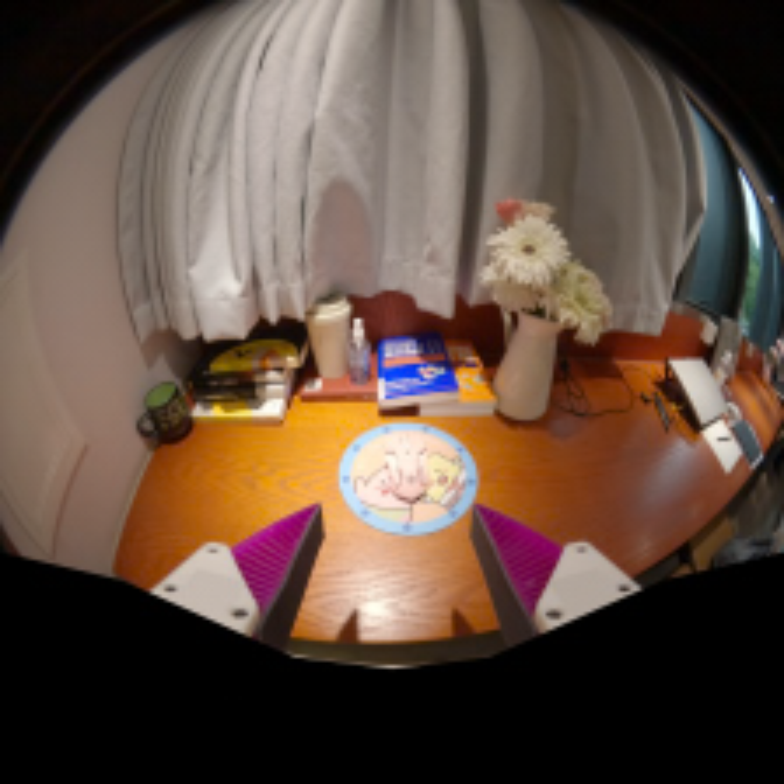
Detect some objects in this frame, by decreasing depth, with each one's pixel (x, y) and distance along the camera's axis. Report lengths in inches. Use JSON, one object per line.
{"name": "blue book", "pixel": [411, 369], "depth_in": 23.8}
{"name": "black cable", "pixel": [579, 404], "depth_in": 23.7}
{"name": "red book", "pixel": [313, 390], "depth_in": 23.6}
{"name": "yellow black book", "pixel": [271, 351], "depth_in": 22.9}
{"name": "orange book", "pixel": [477, 397], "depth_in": 22.3}
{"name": "clear spray bottle", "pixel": [358, 348], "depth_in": 22.0}
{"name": "yellow black book", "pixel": [250, 411], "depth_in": 21.6}
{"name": "white flower vase", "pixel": [523, 383], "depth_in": 20.8}
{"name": "white tumbler", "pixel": [327, 320], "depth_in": 20.8}
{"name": "dark green mug", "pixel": [166, 418], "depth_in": 18.3}
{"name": "round blue placemat", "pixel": [449, 484], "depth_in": 17.9}
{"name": "white daisy flower", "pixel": [509, 295], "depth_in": 16.5}
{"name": "white daisy flower", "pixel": [579, 302], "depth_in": 14.6}
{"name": "white daisy flower", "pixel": [530, 253], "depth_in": 14.1}

